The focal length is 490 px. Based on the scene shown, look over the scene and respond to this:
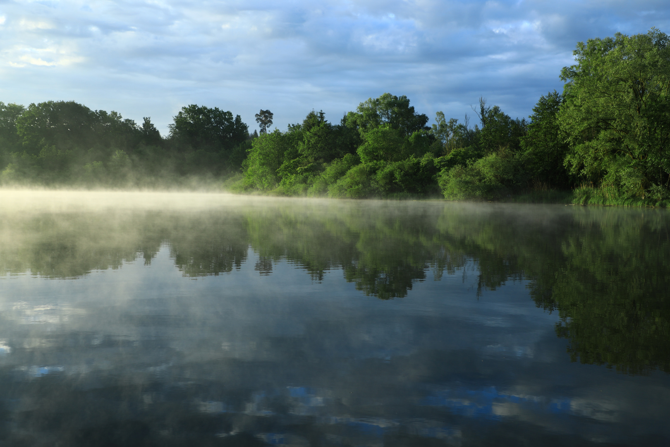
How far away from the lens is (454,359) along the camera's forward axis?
15.1ft

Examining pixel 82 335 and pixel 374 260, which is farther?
pixel 374 260

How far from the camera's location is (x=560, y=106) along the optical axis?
42000 millimetres

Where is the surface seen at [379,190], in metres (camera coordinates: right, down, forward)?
(4.59, -3.47, 50.91)

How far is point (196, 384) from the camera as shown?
3.99 m

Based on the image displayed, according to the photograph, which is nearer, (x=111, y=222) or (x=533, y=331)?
(x=533, y=331)

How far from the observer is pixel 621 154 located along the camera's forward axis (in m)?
36.5

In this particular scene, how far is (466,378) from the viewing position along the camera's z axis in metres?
4.14

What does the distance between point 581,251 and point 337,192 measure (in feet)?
138

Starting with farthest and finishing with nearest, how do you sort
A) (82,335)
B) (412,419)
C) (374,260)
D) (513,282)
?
1. (374,260)
2. (513,282)
3. (82,335)
4. (412,419)

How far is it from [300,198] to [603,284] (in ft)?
159

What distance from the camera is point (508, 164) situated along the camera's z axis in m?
41.9

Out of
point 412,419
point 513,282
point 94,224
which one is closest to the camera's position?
point 412,419

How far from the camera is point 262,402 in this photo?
3689 mm

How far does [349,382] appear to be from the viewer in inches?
159

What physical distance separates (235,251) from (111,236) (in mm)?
5122

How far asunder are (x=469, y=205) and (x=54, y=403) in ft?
122

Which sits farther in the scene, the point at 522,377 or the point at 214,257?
the point at 214,257

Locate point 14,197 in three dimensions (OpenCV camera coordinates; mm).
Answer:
(-31598, -2587, 48156)

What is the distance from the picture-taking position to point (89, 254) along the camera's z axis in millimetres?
11125

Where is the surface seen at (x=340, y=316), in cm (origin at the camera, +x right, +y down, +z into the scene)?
(6, 115, 605)

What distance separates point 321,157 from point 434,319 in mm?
60040

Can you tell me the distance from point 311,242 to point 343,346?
29.1ft
